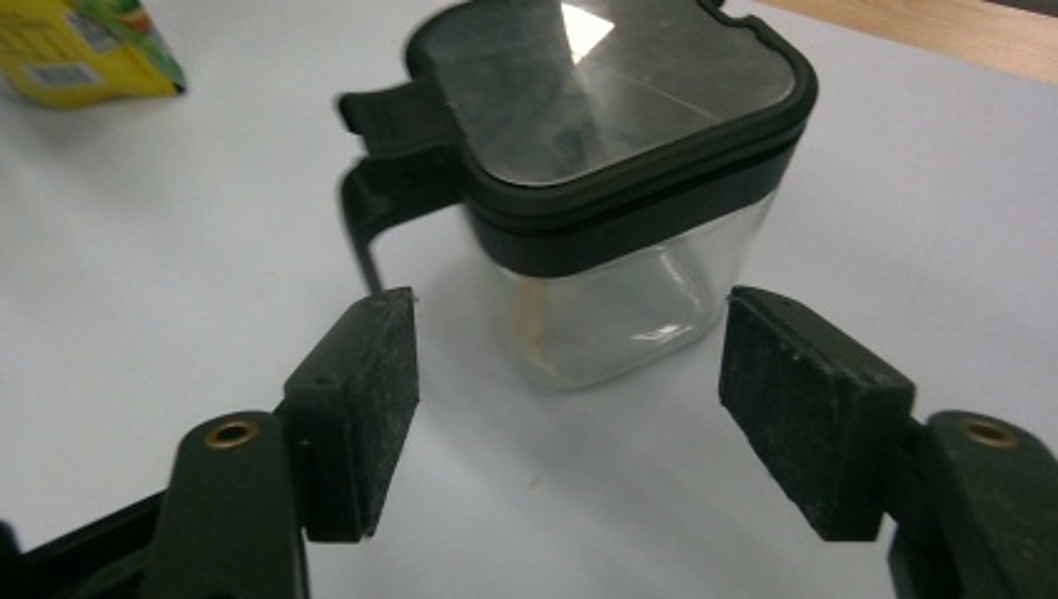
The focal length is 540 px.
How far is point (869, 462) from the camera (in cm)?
6.9
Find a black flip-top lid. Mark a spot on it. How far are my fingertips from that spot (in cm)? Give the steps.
Where the fingertips would meet: pixel (570, 330), depth ≈ 11.2 cm
Black flip-top lid: pixel (582, 106), depth ≈ 10.4 cm
Forward = object depth - fingertip depth = 10.4 - 11.2 = -0.8 cm
Right of the fingertips ≈ 0.2 cm
Down from the fingertips ≈ -4.4 cm
Distance = √(forward² + right² + down²) = √((-0.8)² + 0.2² + (-4.4)²) = 4.5 cm
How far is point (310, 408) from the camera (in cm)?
6.7
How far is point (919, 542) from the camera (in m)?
0.063
